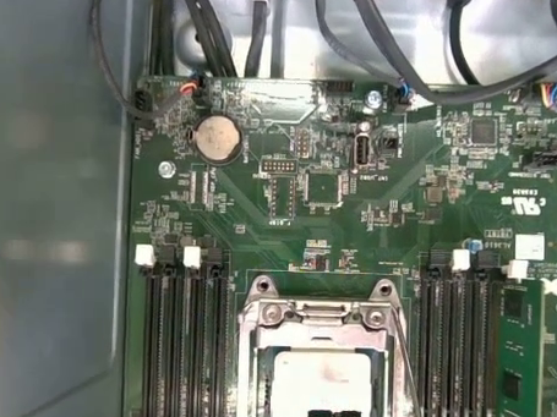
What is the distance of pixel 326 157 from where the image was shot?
22.6cm

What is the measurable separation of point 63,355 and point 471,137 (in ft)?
0.63

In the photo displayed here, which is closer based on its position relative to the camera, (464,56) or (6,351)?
(6,351)

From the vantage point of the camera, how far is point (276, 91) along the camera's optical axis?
23.0 centimetres

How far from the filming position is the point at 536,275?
0.703 feet

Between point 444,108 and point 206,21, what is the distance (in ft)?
0.40

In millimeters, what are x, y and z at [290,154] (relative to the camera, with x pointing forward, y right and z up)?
(227, 6, 25)

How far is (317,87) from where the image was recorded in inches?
9.02

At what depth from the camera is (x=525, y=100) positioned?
0.732ft

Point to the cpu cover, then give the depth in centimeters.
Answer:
(315, 312), 21.2 centimeters

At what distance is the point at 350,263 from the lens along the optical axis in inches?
8.65

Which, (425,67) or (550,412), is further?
(425,67)

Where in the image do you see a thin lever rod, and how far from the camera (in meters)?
[410, 387], 0.210 meters

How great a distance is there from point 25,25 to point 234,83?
98 millimetres

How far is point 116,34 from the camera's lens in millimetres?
218

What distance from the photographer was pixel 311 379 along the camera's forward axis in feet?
0.68

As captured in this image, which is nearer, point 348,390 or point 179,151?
point 348,390

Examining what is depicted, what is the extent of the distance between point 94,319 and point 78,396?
3.0cm

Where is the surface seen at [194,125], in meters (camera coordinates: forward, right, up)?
(0.228, -0.038, 0.038)
